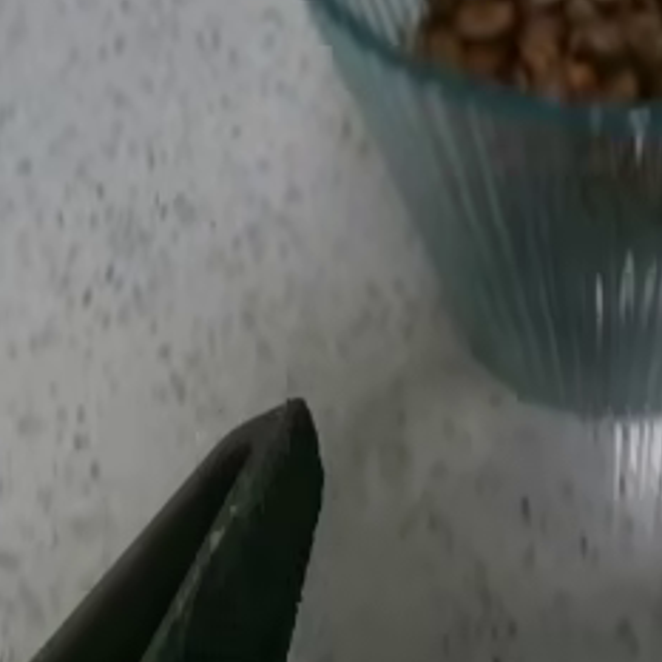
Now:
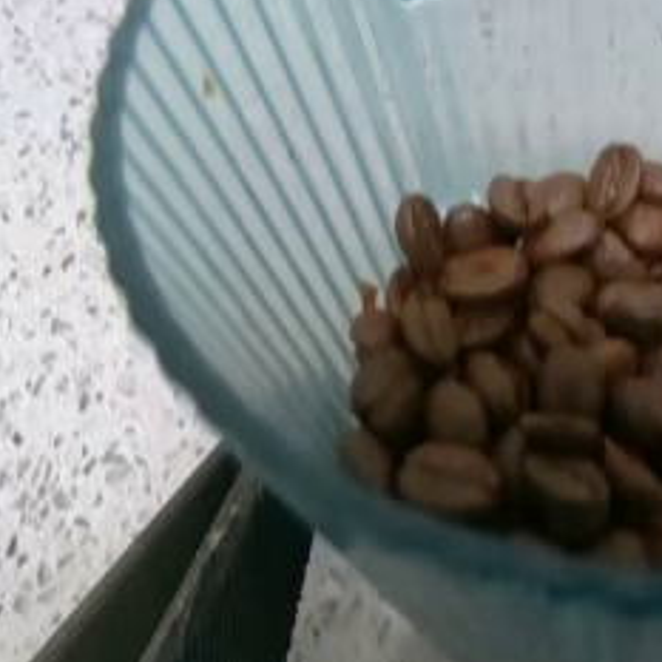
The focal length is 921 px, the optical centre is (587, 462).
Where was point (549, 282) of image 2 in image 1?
[531, 26]
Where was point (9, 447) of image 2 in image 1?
[95, 201]
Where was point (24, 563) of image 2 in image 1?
[121, 289]
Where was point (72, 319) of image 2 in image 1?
[131, 96]
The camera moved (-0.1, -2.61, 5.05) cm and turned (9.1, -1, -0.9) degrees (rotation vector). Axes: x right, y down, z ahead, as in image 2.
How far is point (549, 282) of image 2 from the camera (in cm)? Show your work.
In image 1: (531, 26)
Lens distortion: small
Without the rotation = (531, 26) rotated by (-9.1, 1, 0.9) degrees = (555, 193)
Shift in y = 193 − 282 = -89 px
Pixels from centre = 193 − 462 = -269 px
Depth = (focal length × move down − pixels from centre × move ahead) ÷ shift = (921 × (-2.61) − (-269) × 5.05) ÷ (-89) = (-2403.81 − (-1358.45)) ÷ (-89) = -1045.36 ÷ (-89) = 11.7 cm
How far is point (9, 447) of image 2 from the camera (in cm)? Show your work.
In image 1: (95, 201)
Lens distortion: small
Without the rotation = (95, 201) rotated by (-9.1, 1, 0.9) degrees = (133, 348)
Shift in x = 133 − 9 = 124 px
Pixels from centre = 133 − 587 = -454 px
Depth = (focal length × move right − pixels from centre × move ahead) ÷ shift = (921 × (-0.1) − (-454) × 5.05) ÷ 124 = (-92.1 − (-2292.7)) ÷ 124 = 2200.6 ÷ 124 = 17.7 cm
